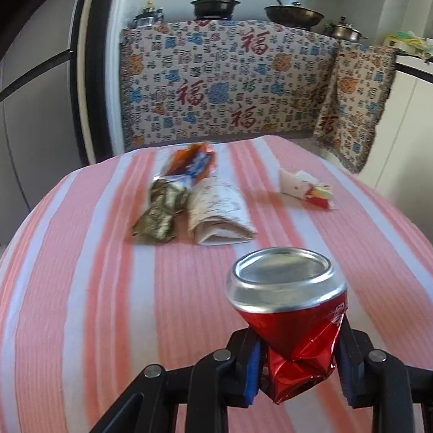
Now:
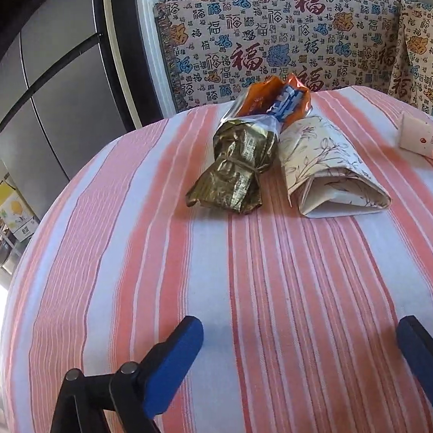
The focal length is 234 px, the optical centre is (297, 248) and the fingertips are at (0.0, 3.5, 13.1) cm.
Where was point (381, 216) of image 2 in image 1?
[249, 244]
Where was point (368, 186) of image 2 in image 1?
[237, 226]
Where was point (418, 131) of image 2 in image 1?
[292, 181]
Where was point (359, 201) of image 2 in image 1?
[234, 234]
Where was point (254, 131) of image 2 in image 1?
[174, 187]
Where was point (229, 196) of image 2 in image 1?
[157, 231]
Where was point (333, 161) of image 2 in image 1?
[214, 211]
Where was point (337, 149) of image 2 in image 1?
[219, 203]
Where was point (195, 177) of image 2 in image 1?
[137, 214]
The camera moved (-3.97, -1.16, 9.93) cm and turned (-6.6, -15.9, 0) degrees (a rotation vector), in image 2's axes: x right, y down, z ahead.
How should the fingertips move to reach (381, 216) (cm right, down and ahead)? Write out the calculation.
Match in image 1: (249, 244)
Lens distortion: too large to triangulate
Depth ≈ 15.3 cm
Right of the camera ≈ 5.8 cm
Down from the camera ≈ -2.2 cm
Offset = (right, down, depth) - fingertips = (5.8, -2.2, 15.3) - (0.0, 3.5, 13.1) = (5.8, -5.7, 2.2) cm
Between the fingers? no
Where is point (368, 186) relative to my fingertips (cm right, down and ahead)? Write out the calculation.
Match in image 1: (237, 226)
Lens distortion: too large to triangulate
Depth ≈ 14.5 cm
Right of the camera ≈ 4.6 cm
Down from the camera ≈ -4.0 cm
Offset = (right, down, depth) - fingertips = (4.6, -4.0, 14.5) - (0.0, 3.5, 13.1) = (4.6, -7.5, 1.4) cm
Between the fingers? no
